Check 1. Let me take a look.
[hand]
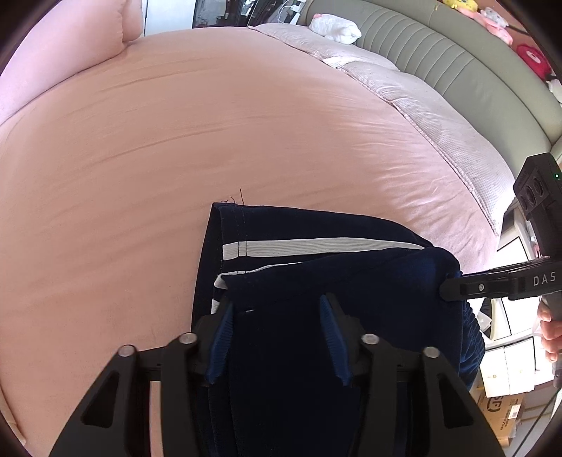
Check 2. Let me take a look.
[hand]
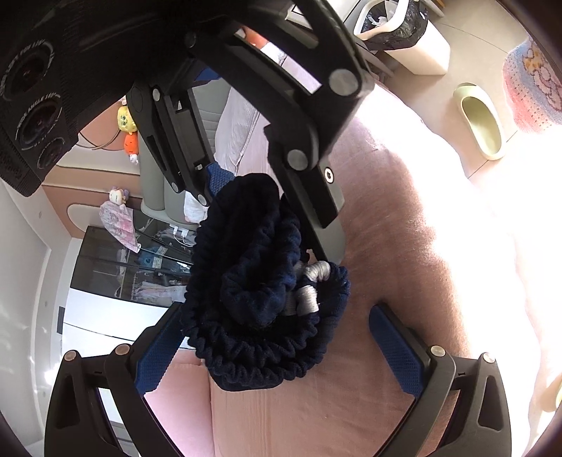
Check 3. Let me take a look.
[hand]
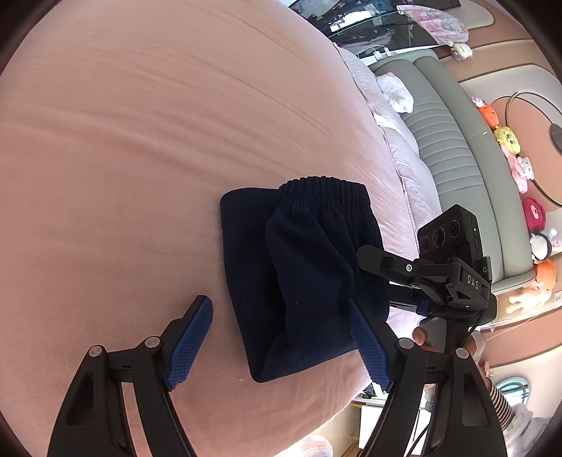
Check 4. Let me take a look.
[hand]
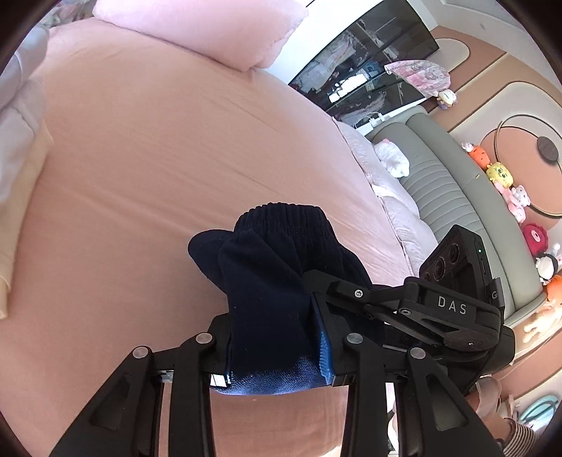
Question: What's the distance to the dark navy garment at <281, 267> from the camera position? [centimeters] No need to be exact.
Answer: ~12 centimetres

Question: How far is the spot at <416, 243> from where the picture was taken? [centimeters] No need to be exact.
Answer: ~72 centimetres

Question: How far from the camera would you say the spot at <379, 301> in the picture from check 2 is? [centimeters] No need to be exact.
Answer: ~12 centimetres

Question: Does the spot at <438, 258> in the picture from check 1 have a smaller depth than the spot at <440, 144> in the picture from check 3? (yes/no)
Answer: yes

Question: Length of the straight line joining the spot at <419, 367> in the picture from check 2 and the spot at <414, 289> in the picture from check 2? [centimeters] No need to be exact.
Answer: ~5 centimetres

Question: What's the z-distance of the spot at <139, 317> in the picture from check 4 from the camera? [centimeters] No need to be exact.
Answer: ~14 centimetres

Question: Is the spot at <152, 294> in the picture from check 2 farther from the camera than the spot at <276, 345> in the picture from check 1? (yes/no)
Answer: yes

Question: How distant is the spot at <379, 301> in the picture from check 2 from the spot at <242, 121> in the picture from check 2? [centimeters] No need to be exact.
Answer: ~63 centimetres

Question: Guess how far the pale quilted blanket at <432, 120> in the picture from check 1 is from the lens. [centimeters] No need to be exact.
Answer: ~40 centimetres

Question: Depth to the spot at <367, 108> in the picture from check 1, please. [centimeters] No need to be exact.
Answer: ~38 centimetres

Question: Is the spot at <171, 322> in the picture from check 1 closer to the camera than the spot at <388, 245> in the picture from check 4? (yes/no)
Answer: yes

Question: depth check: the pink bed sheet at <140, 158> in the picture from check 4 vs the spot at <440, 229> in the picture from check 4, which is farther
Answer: the spot at <440, 229> in the picture from check 4

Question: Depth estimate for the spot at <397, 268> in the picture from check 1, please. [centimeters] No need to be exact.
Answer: ~15 centimetres

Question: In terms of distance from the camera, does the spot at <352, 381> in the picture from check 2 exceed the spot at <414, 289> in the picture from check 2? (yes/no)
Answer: yes

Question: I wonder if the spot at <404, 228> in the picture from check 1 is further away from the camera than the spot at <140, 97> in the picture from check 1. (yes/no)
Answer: no

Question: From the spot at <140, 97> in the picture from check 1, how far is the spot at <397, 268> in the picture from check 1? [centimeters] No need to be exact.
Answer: ~44 centimetres

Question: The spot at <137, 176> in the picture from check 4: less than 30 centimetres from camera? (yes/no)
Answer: yes

